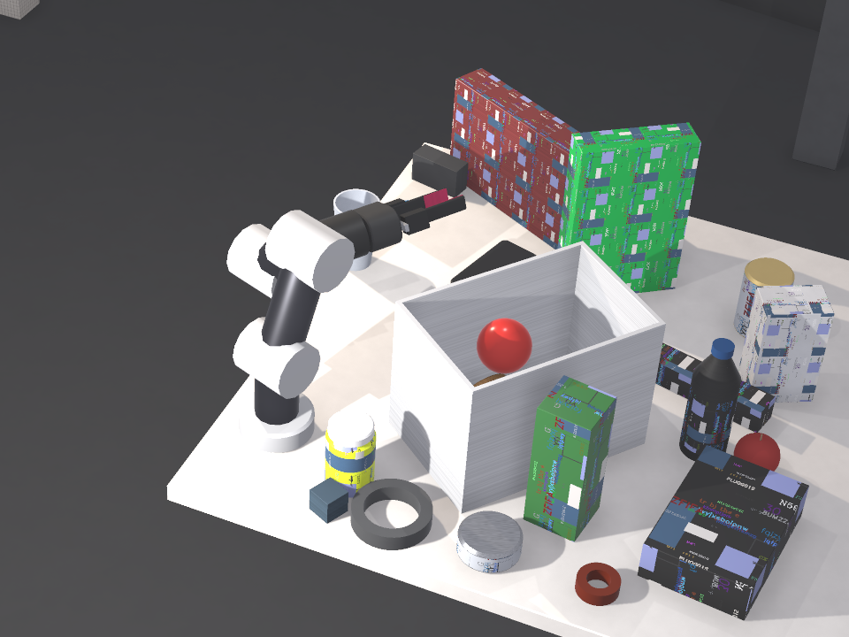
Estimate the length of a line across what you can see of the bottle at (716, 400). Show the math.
Actual span ≈ 6.5 cm
Edges: (688, 395), (736, 404)
Apparent span = √((736 - 688)² + (404 - 395)²) = 49 px
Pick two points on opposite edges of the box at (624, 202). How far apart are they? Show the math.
Actual span ≈ 19.2 cm
Edges: (565, 195), (688, 211)
Apparent span = √((688 - 565)² + (211 - 195)²) = 124 px
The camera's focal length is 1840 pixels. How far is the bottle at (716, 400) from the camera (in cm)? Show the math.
Depth = focal length · actual span / apparent span = 1840 · 6.5 / 49 = 244.1 cm
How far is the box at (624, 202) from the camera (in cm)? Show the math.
Depth = focal length · actual span / apparent span = 1840 · 19.2 / 124 = 284.9 cm
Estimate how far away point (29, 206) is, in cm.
424.6
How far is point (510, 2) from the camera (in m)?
5.075
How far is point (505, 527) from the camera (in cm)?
239.5
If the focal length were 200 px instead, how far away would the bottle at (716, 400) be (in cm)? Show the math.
Depth = focal length · actual span / apparent span = 200 · 6.5 / 49 = 26.5 cm
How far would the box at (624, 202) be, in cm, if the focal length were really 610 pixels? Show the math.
Depth = focal length · actual span / apparent span = 610 · 19.2 / 124 = 94.5 cm
